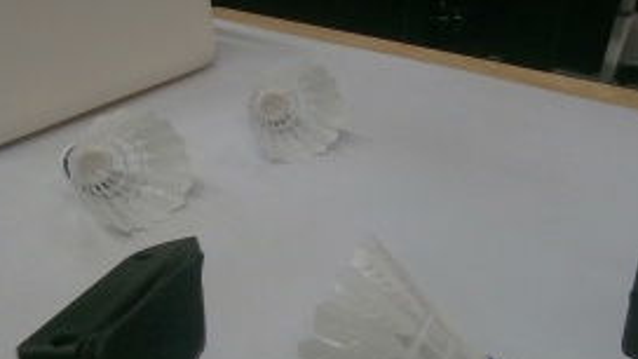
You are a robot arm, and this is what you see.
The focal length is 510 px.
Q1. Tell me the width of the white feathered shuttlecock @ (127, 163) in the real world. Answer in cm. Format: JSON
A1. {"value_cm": 6.0}

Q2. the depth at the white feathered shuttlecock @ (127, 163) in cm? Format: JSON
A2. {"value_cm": 27.9}

